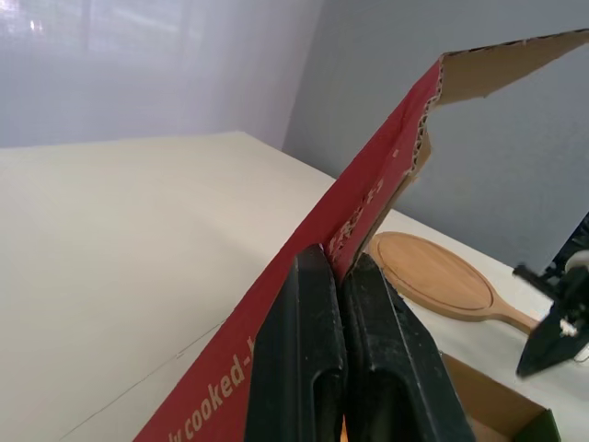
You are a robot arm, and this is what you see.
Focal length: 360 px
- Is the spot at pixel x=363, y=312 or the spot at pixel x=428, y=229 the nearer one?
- Should be the spot at pixel x=363, y=312.
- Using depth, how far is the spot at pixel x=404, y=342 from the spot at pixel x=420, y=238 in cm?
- That's roughly 60.2 cm.
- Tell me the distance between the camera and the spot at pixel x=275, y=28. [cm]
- Approximately 82.6 cm.
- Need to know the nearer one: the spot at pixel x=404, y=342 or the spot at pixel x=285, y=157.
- The nearer one is the spot at pixel x=404, y=342.
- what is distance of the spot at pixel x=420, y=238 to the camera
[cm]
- 63.0 cm, roughly.
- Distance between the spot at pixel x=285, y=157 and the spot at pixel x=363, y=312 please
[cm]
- I get 80.8 cm.
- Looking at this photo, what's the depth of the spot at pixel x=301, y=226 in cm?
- Around 11.0 cm.
